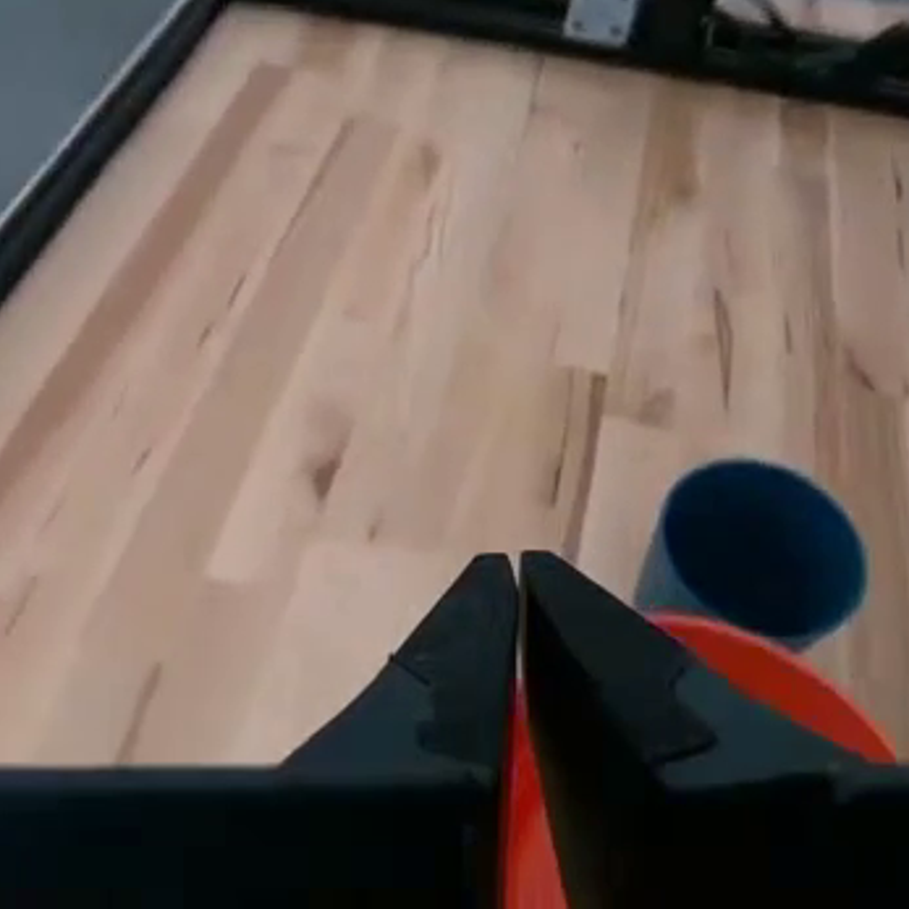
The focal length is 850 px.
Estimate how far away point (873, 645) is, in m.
0.407
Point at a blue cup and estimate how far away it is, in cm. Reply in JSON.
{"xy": [758, 554], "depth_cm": 37.1}
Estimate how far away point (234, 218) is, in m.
0.558
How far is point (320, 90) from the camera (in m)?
0.644
